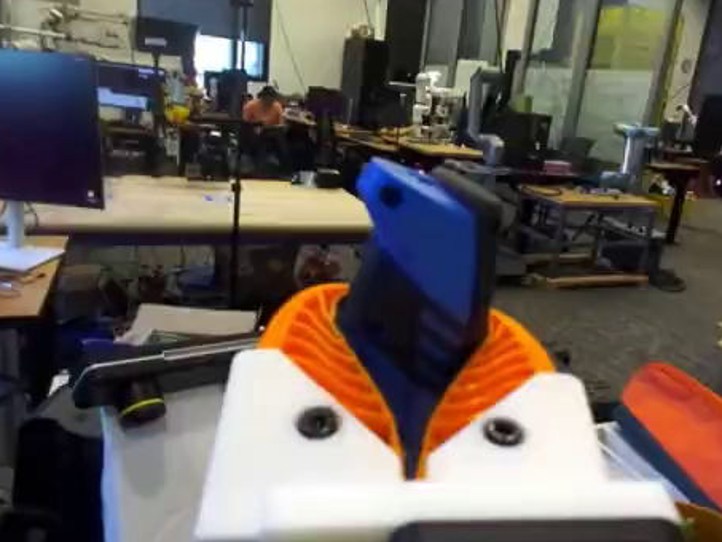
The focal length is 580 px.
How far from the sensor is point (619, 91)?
5333mm

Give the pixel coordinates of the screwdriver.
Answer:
(418,287)

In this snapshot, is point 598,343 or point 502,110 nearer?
point 598,343

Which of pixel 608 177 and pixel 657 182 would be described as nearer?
pixel 608 177

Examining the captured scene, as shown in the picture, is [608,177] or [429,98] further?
[429,98]

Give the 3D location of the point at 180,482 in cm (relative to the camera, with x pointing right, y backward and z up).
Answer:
(-8.6, -28.9, -10.2)

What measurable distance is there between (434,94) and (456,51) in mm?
1541

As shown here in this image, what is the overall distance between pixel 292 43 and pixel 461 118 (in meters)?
2.088

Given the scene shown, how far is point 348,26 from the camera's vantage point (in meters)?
5.790

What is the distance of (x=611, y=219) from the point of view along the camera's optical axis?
4941mm

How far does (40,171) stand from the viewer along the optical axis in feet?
5.216

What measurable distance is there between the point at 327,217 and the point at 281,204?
28.5 centimetres

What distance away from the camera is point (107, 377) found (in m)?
0.274

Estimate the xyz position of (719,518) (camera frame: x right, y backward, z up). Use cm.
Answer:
(33.0, -51.7, -22.9)

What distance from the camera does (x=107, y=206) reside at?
2.347 metres

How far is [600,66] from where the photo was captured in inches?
213.77

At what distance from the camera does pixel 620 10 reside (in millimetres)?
5236

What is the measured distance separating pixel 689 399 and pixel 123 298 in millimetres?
2358
